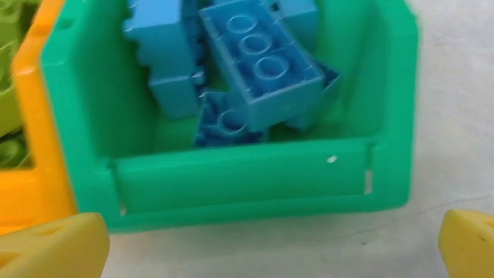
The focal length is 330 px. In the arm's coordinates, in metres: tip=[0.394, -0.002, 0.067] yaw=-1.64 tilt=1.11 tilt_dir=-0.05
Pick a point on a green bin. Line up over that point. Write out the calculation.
Green bin: at (247, 183)
Spot straight below the gripper: (280, 270)
Gap right in the picture: about -0.010 m
Gap up in the picture: about 0.022 m
Picture right, in the arm's axes = (cos(yaw), sin(yaw)) = (cos(-1.64), sin(-1.64)) = (-0.069, -0.998)
Picture up, in the arm's axes = (-sin(yaw), cos(yaw)) = (0.998, -0.069)
Move = gap right * picture right + gap up * picture up = -0.010 * (-0.069, -0.998) + 0.022 * (0.998, -0.069) = (0.023, 0.008) m
Goal = tip + move = (0.394, -0.002) + (0.023, 0.008) = (0.417, 0.006) m
Distance to move = sqrt(0.023^2 + 0.008^2) = 0.024 m
Lined up before moving (within 0.02 m)? 0.024 >= 0.02, so no
